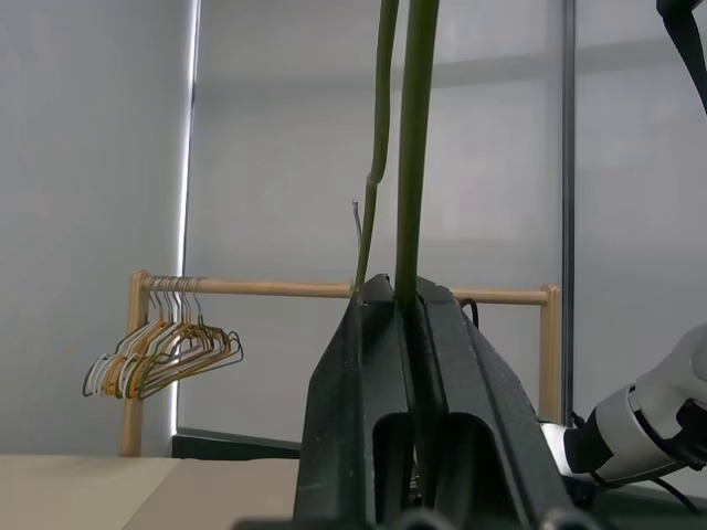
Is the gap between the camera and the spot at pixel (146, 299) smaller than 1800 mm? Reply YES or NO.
YES
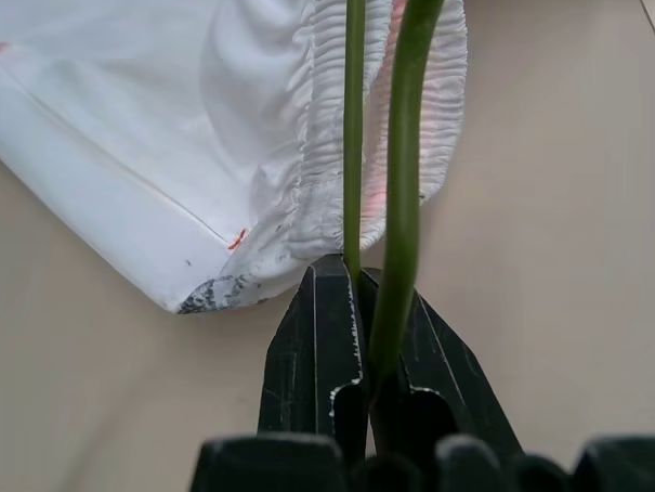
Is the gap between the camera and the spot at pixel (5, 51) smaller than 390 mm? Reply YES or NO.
YES
